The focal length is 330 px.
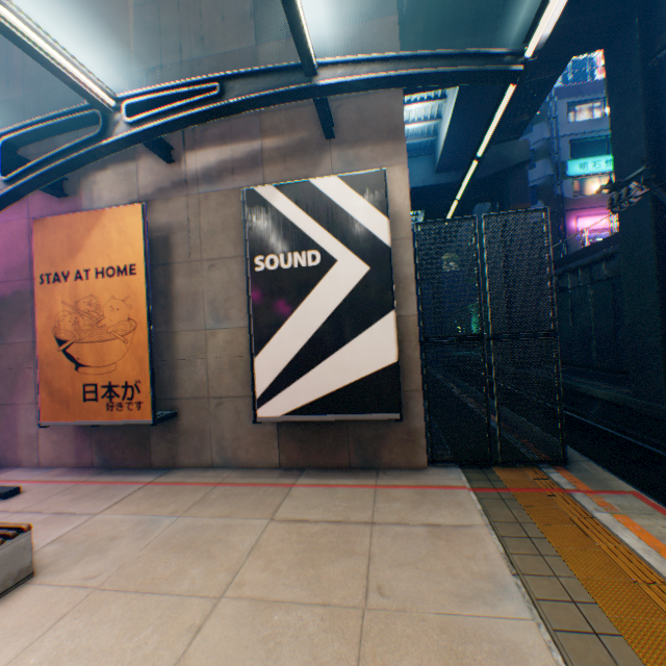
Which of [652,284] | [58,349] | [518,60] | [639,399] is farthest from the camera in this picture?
[639,399]

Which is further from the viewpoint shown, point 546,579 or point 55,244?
point 55,244

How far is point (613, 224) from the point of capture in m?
17.3

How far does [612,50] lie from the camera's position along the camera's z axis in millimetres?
11516

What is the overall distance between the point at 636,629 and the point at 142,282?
8.21m

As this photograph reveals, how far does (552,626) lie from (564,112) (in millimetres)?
35339

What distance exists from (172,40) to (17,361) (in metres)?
8.40

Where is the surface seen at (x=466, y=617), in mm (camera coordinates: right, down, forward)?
(1219, 2594, 3035)

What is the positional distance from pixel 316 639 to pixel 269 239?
558cm

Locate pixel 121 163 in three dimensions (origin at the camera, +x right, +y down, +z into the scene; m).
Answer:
(-4.90, -3.91, 7.71)

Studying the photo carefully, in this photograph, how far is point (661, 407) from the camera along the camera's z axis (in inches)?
407

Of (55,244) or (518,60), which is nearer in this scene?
(518,60)

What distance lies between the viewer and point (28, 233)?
8.12m

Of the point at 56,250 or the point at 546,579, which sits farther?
the point at 56,250

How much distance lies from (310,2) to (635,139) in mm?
10921

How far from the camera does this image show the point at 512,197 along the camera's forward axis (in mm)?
22969

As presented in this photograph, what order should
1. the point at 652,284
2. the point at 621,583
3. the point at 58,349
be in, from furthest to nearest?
the point at 652,284, the point at 58,349, the point at 621,583

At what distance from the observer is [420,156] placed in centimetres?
2338

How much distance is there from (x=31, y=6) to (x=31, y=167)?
5597mm

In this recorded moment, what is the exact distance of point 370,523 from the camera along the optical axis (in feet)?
15.3

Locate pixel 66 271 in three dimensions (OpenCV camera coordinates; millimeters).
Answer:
(-5539, -1285, 6910)

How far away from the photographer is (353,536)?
4.39m

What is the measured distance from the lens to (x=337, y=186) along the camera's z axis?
5969mm
